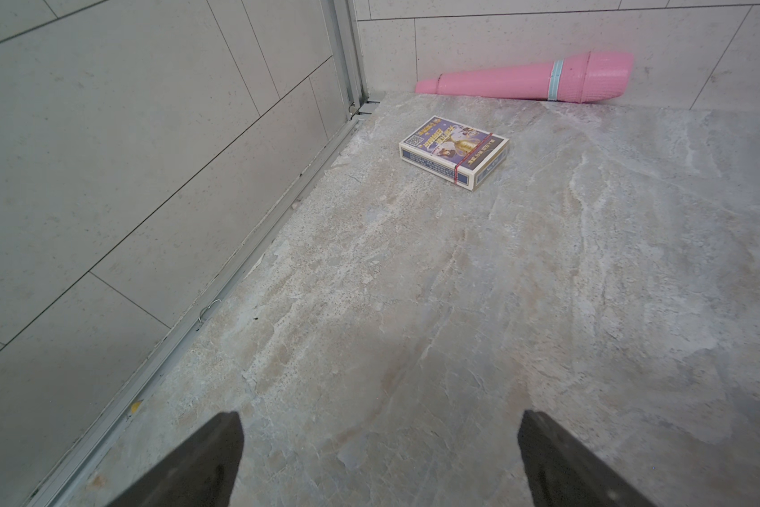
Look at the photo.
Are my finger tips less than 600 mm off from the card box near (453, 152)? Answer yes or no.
yes
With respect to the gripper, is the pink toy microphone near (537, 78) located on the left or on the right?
right
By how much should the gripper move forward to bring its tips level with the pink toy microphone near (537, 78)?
approximately 0.306 m
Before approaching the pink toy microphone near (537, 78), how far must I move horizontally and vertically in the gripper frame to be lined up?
right: 0.168 m, then up: 0.096 m
